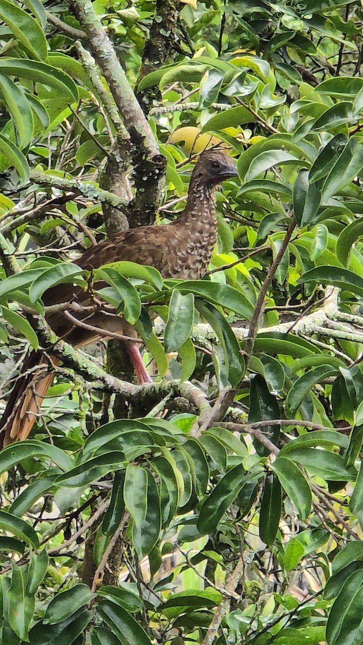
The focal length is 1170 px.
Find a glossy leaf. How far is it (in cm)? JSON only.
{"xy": [218, 295], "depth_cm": 160.9}
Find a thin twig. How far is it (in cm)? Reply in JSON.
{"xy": [264, 291], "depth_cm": 152.7}
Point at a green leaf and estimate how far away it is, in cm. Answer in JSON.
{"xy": [142, 508], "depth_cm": 146.5}
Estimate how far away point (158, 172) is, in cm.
207.7
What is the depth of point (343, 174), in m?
1.489
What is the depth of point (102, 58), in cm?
207.3
